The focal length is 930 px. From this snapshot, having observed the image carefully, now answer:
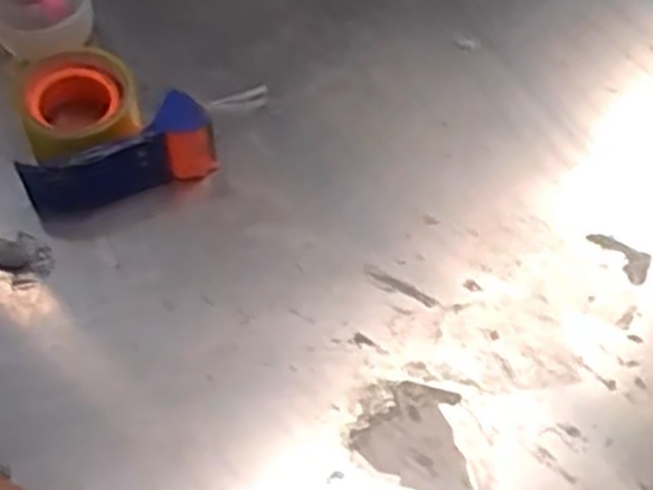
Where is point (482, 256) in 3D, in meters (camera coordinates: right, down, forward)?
(0.115, 0.008, 0.693)

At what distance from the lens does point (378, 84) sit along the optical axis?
750 millimetres

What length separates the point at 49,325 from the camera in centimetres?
63.3

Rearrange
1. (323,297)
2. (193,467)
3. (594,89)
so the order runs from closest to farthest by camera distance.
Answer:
(193,467) → (323,297) → (594,89)

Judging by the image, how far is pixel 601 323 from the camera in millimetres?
688

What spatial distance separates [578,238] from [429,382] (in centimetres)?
16.4

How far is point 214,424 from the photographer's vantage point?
0.62 meters

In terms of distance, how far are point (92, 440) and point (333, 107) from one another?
30.9 cm

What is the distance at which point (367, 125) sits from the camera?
0.73 m

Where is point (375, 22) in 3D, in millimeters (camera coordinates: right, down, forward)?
(43, -192, 796)

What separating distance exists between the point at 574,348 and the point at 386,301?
0.455 ft

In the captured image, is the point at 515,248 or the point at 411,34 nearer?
the point at 515,248

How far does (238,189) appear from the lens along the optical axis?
687mm

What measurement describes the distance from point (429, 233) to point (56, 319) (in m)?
0.28

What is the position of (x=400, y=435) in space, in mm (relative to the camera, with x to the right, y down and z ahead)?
(50, 128, 635)

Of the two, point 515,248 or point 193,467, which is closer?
point 193,467

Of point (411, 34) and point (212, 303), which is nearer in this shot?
point (212, 303)

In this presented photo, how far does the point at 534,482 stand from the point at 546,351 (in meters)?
0.09

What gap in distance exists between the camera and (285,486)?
60.8 cm

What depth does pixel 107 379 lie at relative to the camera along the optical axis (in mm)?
625

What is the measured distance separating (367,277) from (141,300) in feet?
0.53

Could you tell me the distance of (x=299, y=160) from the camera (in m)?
0.70

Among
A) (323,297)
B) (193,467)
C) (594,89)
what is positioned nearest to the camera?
(193,467)
